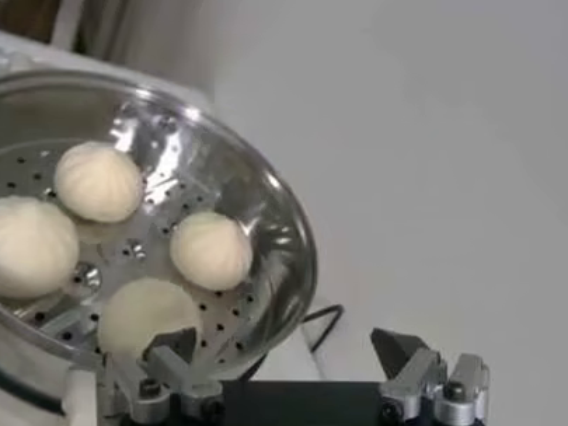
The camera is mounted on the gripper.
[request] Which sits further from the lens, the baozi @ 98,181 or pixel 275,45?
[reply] pixel 275,45
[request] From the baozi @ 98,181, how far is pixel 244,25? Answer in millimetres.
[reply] 637 mm
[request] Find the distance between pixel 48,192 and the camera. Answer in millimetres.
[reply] 393 mm
